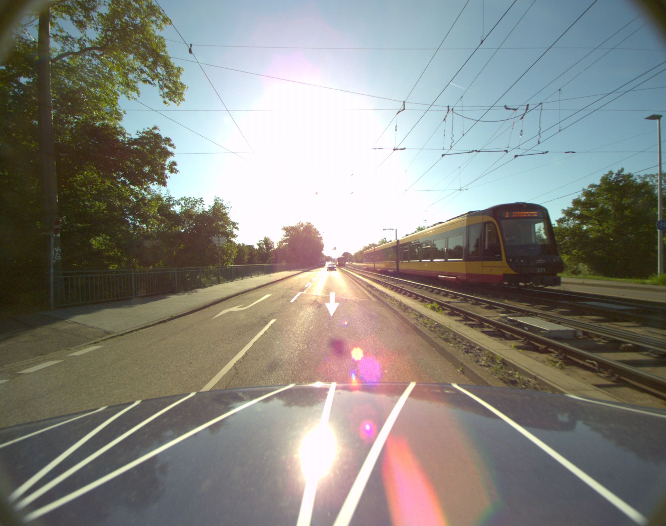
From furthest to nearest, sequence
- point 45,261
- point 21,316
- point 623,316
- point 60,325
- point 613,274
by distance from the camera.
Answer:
point 613,274 → point 45,261 → point 21,316 → point 60,325 → point 623,316

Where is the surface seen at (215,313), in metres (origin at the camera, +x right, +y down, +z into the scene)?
(-4.24, 1.70, 8.34)

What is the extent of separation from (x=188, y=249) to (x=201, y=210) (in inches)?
153

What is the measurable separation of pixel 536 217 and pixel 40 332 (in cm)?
1486

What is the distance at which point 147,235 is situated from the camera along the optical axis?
12.2 meters

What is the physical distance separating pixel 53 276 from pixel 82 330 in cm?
367

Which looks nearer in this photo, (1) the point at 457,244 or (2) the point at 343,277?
(1) the point at 457,244

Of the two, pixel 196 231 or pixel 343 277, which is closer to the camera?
pixel 196 231

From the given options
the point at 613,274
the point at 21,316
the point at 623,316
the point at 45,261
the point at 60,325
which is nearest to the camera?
the point at 623,316

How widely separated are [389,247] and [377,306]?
1646 cm

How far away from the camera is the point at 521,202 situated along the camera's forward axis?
8.11m

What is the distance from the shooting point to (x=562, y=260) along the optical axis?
7429mm

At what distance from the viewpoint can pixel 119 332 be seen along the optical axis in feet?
19.9

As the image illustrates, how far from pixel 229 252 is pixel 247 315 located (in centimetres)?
1342

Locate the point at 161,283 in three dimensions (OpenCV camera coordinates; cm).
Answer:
(-862, 90, 1164)

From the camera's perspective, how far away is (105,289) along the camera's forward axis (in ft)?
33.2

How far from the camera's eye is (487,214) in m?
9.03

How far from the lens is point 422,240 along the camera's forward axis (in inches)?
613

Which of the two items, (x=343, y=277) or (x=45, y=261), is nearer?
(x=45, y=261)

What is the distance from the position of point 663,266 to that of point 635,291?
10.1 meters

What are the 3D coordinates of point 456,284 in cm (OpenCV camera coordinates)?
(585, 89, 1119)

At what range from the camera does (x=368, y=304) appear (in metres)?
8.99

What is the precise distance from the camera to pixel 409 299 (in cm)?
959
